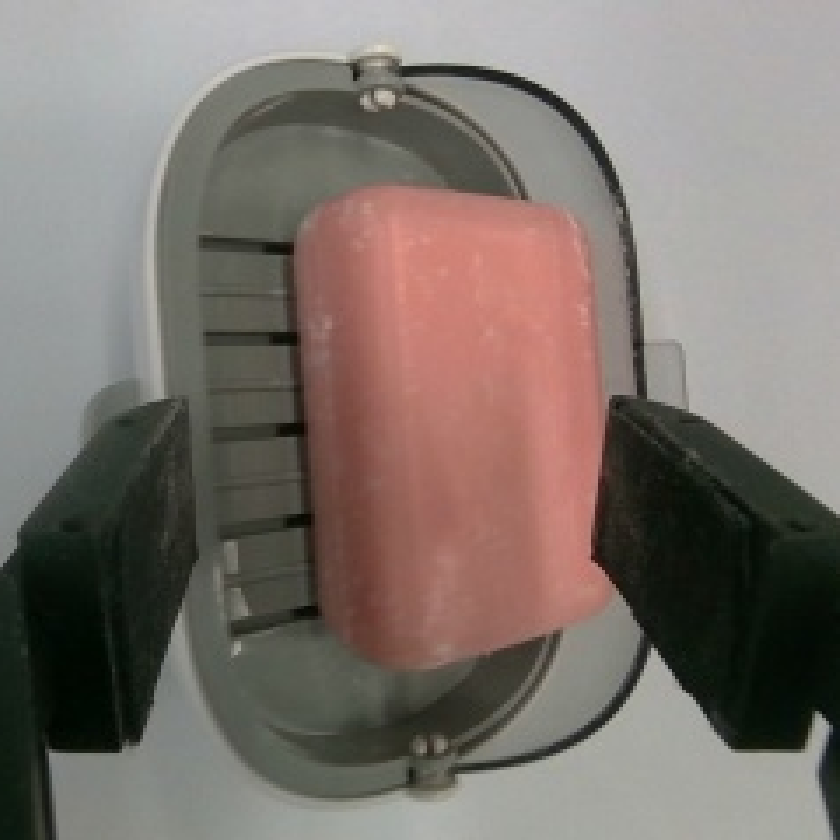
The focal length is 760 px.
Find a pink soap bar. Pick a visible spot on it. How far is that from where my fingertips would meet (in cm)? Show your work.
Where the fingertips would meet: at (398, 463), depth ~ 11.2 cm
Pink soap bar: at (446, 281), depth ~ 11.6 cm
Forward = object depth - fingertip depth = 11.6 - 11.2 = 0.4 cm
Right of the fingertips ~ 0.8 cm
Down from the fingertips ~ -2.7 cm
Distance = sqrt(forward**2 + right**2 + down**2) = sqrt(0.4**2 + 0.8**2 + (-2.7)**2) = 2.8 cm
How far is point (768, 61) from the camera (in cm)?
19.7
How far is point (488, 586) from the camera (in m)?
0.11
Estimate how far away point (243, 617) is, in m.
0.12
